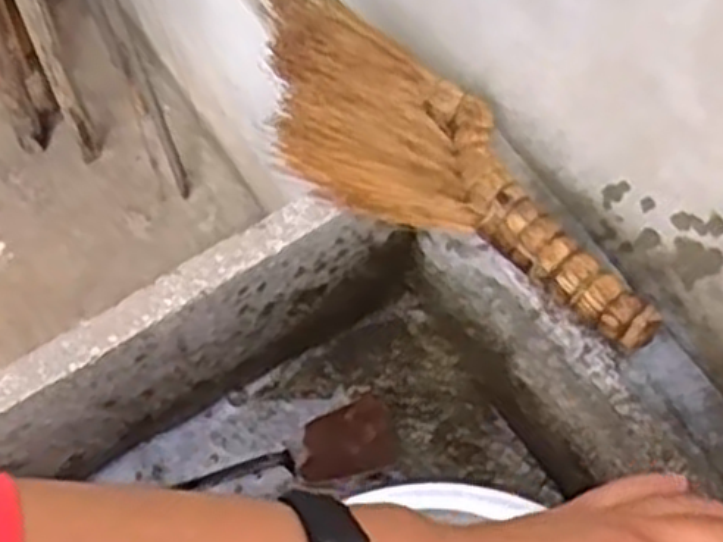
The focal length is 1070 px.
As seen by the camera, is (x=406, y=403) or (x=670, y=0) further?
(x=406, y=403)

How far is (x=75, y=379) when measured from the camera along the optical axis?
69.7cm

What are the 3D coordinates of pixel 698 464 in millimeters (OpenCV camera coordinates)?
(204, 118, 655)

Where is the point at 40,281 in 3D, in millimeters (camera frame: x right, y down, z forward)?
(-473, 15, 1566)

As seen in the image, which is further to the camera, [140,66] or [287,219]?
[140,66]

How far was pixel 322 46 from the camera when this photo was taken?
767mm

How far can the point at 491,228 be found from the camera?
694mm

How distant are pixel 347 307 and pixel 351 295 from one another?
0.016 metres

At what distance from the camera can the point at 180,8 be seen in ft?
4.566

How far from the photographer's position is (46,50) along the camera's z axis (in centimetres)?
145.7

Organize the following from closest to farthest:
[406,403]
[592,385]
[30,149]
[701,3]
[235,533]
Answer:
[235,533] < [701,3] < [592,385] < [406,403] < [30,149]

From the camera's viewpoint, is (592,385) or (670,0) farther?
(592,385)

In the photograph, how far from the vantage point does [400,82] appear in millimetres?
744

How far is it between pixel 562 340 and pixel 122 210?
1.043m

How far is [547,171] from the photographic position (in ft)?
2.376

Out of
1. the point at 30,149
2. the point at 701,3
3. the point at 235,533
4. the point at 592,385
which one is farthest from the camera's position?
the point at 30,149

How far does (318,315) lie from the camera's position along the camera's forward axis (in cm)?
87.7

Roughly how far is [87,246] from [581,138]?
3.498 feet

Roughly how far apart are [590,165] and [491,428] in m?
0.281

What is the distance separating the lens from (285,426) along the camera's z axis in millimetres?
877

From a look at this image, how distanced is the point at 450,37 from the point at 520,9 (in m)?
0.110

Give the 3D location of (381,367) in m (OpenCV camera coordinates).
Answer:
(0.017, 0.082, 0.907)

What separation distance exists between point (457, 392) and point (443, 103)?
0.264 metres
